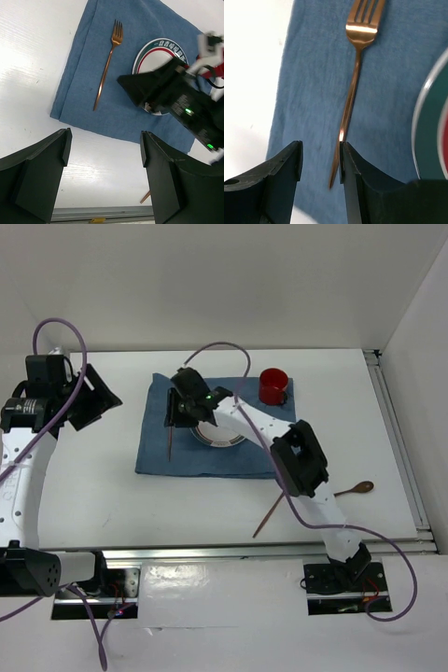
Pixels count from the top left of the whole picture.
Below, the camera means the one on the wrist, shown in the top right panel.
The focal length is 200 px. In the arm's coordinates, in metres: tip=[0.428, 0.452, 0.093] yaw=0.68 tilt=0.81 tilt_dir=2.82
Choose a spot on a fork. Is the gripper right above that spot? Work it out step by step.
Fork: pixel (353, 86)
Spot straight below the gripper: (352, 128)
Error right in the picture ≈ 0.001 m
Error up in the picture ≈ 0.042 m
Picture right, in the arm's axes = (cos(yaw), sin(yaw)) = (cos(0.68), sin(0.68)) = (0.778, 0.629)
Picture up, in the arm's axes = (-sin(yaw), cos(yaw)) = (-0.629, 0.778)
Move = error right × picture right + error up × picture up = 0.001 × (0.778, 0.629) + 0.042 × (-0.629, 0.778) = (-0.026, 0.033) m
Goal = tip + move = (0.428, 0.452) + (-0.026, 0.033) = (0.402, 0.485) m
Length of the move = √((-0.026)² + 0.033²) = 0.042 m
Lined up (within 0.02 m)? 0.042 ≥ 0.02, so no
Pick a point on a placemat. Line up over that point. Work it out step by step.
Placemat: pixel (313, 75)
Spot straight below the gripper: (352, 128)
Error right in the picture ≈ -0.043 m
Error up in the picture ≈ 0.052 m
Picture right, in the arm's axes = (cos(yaw), sin(yaw)) = (cos(0.68), sin(0.68)) = (0.778, 0.629)
Picture up, in the arm's axes = (-sin(yaw), cos(yaw)) = (-0.629, 0.778)
Move = error right × picture right + error up × picture up = -0.043 × (0.778, 0.629) + 0.052 × (-0.629, 0.778) = (-0.066, 0.013) m
Goal = tip + move = (0.428, 0.452) + (-0.066, 0.013) = (0.362, 0.465) m
Length of the move = √((-0.066)² + 0.013²) = 0.067 m
Already lined up (within 0.02 m)? 0.067 ≥ 0.02, so no
